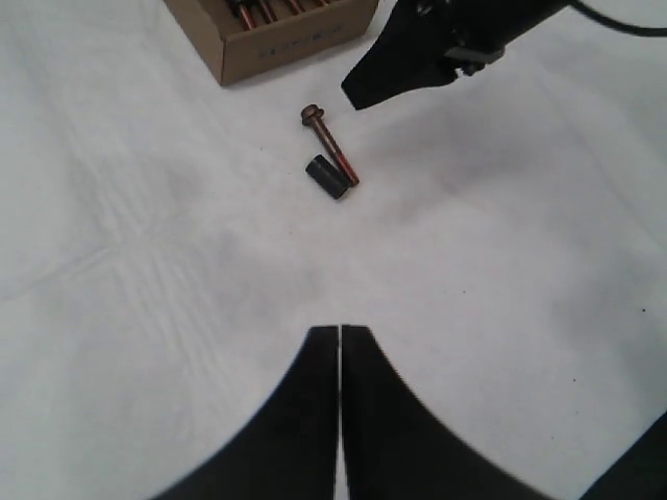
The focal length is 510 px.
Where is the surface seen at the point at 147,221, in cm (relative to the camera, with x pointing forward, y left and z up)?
(34.9, 12.6, 0.4)

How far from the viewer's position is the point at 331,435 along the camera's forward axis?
0.083 meters

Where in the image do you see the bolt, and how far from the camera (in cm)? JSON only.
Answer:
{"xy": [325, 134], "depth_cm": 40.2}

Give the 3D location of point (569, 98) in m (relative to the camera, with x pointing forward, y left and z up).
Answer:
(0.509, -0.231, 0.127)

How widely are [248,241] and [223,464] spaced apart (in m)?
0.301

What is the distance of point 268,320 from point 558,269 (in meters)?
0.244

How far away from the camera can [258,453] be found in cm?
6.9

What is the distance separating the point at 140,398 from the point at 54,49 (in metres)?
0.258

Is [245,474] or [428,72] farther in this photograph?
[428,72]

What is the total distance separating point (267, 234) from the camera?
0.369m

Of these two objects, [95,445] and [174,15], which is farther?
[174,15]

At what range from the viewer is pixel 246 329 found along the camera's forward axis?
33.9 centimetres

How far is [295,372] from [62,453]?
259 mm

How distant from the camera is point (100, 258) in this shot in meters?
0.332

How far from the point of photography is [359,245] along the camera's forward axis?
0.385 meters

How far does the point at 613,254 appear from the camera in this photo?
17.62 inches

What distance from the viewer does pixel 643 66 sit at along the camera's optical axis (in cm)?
55.8

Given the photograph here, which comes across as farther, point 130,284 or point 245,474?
point 130,284
